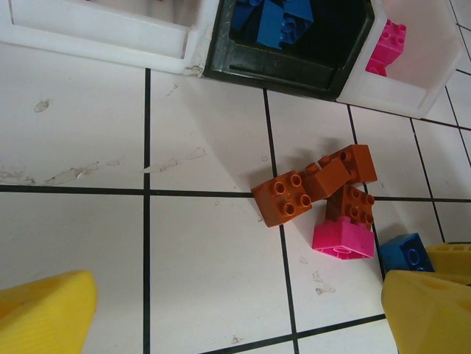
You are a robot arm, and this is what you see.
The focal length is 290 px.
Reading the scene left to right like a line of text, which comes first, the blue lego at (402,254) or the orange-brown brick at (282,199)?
the orange-brown brick
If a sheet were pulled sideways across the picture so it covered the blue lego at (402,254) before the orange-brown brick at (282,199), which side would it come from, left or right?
right
